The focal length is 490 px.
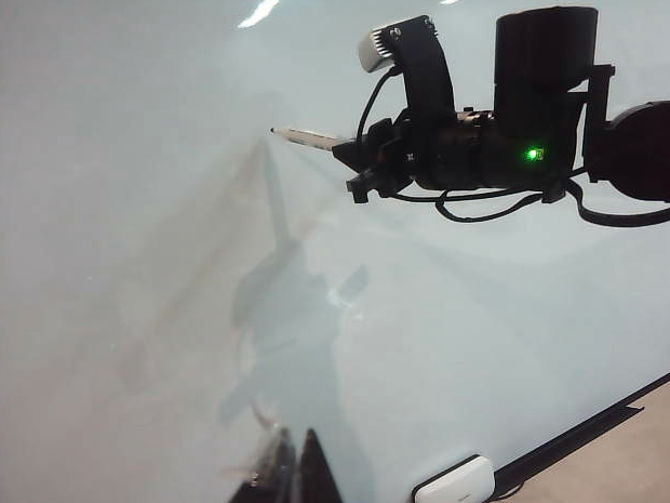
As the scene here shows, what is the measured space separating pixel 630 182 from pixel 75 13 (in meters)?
0.49

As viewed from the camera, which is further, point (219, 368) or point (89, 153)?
point (219, 368)

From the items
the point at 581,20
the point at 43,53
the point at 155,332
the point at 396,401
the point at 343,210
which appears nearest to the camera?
the point at 581,20

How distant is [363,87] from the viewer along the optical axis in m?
0.59

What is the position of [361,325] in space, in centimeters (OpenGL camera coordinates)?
(3.4, -9.5, -63.1)

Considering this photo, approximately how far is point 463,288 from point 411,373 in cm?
14.0

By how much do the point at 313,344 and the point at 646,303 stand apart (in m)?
0.63

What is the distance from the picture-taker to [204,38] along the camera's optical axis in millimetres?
512

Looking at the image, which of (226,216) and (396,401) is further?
(396,401)

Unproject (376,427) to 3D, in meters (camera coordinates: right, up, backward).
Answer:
(0.056, -0.237, -0.661)

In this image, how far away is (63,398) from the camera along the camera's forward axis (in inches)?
19.80

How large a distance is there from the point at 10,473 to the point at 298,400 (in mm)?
304

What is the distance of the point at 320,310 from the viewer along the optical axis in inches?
23.80

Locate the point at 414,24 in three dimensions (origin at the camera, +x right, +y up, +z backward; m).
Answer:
(0.059, 0.168, -0.362)

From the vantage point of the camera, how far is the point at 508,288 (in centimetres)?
72.4

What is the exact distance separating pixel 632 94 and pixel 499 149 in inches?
23.69

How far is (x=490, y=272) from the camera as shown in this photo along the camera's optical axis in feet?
2.32

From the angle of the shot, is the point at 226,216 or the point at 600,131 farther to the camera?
the point at 226,216

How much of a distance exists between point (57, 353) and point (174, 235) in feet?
0.53

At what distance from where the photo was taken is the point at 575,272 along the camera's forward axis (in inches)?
30.63

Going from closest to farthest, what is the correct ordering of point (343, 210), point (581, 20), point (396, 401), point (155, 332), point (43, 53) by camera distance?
point (581, 20)
point (43, 53)
point (155, 332)
point (343, 210)
point (396, 401)

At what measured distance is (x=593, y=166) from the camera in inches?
12.20

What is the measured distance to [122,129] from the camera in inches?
19.41
